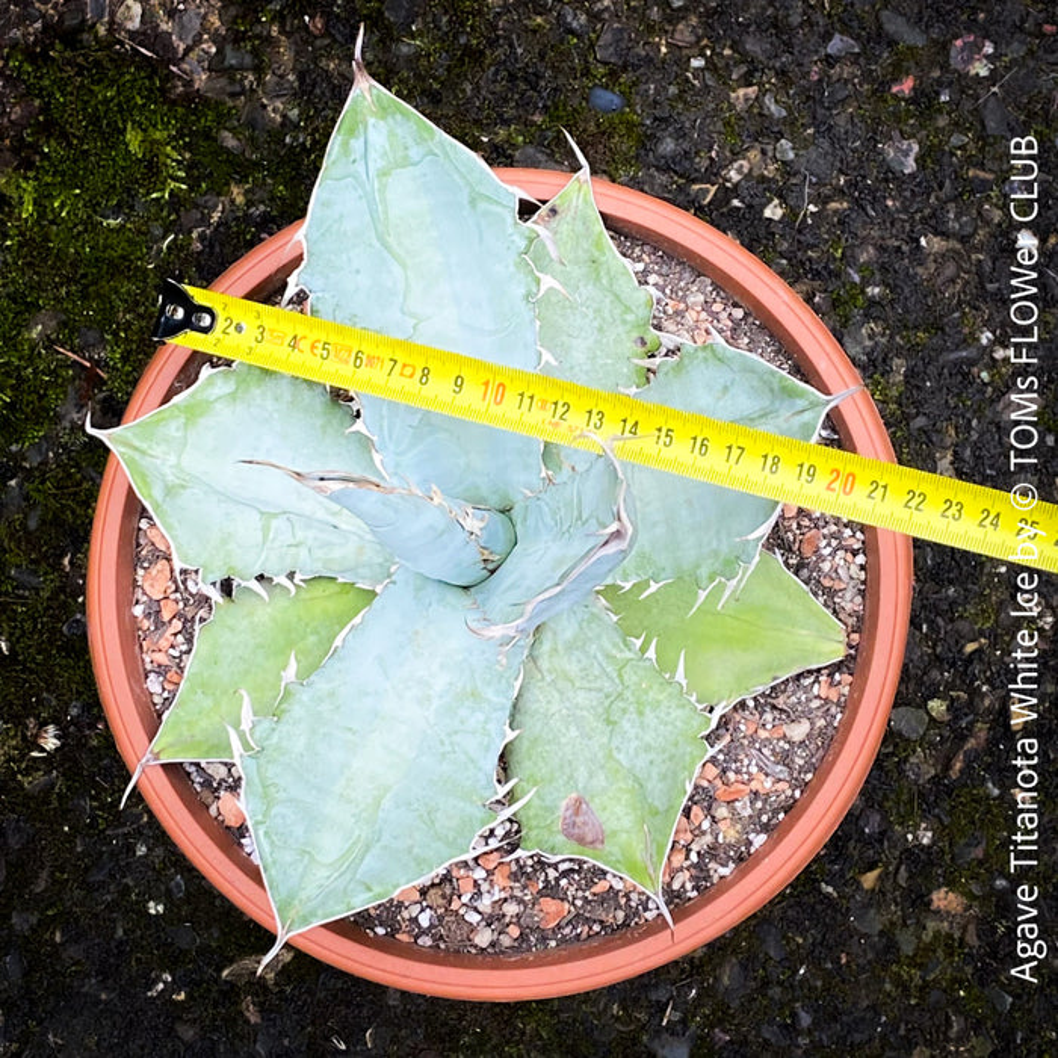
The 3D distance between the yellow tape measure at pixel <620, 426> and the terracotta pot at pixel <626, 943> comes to 166 millimetres.
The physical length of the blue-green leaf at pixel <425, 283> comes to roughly 122 millimetres.
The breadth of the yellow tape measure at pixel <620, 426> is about 15 millimetres.
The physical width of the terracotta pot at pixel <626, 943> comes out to 252 millimetres.
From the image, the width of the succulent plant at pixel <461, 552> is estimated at 197 millimetres.
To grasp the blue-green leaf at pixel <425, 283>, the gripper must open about 59 millimetres.
